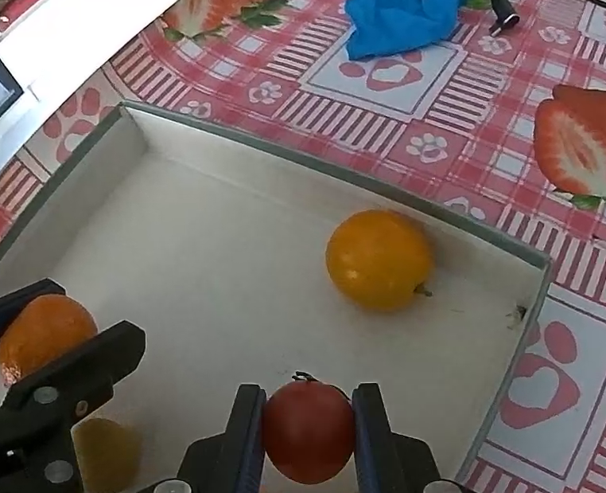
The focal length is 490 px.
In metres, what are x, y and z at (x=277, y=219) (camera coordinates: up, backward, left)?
(0.012, -0.209, 0.011)

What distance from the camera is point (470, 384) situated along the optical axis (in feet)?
0.52

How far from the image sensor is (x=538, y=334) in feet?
0.53

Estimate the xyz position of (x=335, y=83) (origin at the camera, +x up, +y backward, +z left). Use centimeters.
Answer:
(8.9, -25.6, -1.7)

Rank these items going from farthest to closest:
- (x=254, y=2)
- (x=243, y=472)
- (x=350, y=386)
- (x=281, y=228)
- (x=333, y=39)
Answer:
(x=254, y=2) → (x=333, y=39) → (x=281, y=228) → (x=350, y=386) → (x=243, y=472)

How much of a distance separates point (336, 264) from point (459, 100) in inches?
4.77

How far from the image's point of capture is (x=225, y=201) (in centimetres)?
22.1

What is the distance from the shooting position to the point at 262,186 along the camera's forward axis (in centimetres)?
21.3

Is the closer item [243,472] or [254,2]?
[243,472]

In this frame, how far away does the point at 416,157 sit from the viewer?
0.22 m

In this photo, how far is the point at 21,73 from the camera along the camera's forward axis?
4.116 feet

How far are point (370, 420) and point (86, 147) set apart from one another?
7.48 inches

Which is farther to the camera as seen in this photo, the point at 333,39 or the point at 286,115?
the point at 333,39

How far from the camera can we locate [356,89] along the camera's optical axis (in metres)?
0.25

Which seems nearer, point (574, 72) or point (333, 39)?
point (574, 72)

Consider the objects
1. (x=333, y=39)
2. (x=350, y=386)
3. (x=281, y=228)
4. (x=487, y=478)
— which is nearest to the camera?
(x=487, y=478)

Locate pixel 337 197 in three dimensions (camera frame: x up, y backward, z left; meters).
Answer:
(0.019, -0.187, -0.013)

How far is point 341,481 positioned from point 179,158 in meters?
0.17

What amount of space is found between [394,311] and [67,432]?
118mm

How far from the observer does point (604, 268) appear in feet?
0.56

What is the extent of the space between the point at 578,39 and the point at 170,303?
26.8cm

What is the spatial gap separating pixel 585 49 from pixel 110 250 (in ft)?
0.92

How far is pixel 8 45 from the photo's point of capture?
3.838ft
